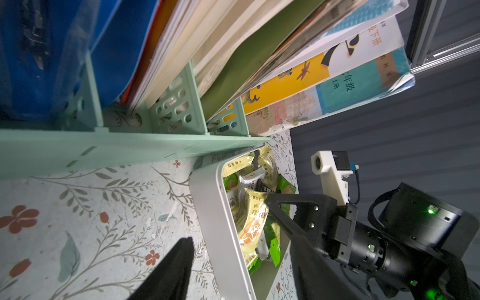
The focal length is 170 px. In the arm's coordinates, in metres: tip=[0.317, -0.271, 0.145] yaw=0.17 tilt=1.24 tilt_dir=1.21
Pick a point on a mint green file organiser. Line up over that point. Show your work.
Mint green file organiser: at (74, 145)
Where the gripper would land: (125, 245)
Gap right in the picture: about -0.075 m
Gap up in the picture: about 0.042 m
Picture right, in the arm's axes = (cos(yaw), sin(yaw)) = (cos(0.17), sin(0.17)) = (0.986, 0.169)
Picture up, in the arm's axes = (-sin(yaw), cos(yaw)) = (-0.169, 0.986)
Move = gap right * picture right + gap up * picture up = -0.075 * (0.986, 0.169) + 0.042 * (-0.169, 0.986) = (-0.081, 0.029) m
New position = tip + move = (0.317, -0.271) + (-0.081, 0.029) = (0.236, -0.242) m
Length of the move = sqrt((-0.081)^2 + 0.029^2) = 0.086 m
Lined up already (within 0.02 m)? 0.086 >= 0.02, so no
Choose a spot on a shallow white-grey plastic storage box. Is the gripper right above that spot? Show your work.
Shallow white-grey plastic storage box: at (237, 288)
Where the gripper would land: (125, 245)
Gap right in the picture: about 0.136 m
Gap up in the picture: about -0.048 m
Picture right, in the arm's axes = (cos(yaw), sin(yaw)) = (cos(0.17), sin(0.17)) = (0.986, 0.169)
Picture up, in the arm's axes = (-sin(yaw), cos(yaw)) = (-0.169, 0.986)
Move = gap right * picture right + gap up * picture up = 0.136 * (0.986, 0.169) + (-0.048) * (-0.169, 0.986) = (0.142, -0.024) m
New position = tip + move = (0.317, -0.271) + (0.142, -0.024) = (0.459, -0.295) m
Length of the move = sqrt(0.142^2 + (-0.024)^2) = 0.144 m
Lined up (within 0.02 m)? 0.144 >= 0.02, so no
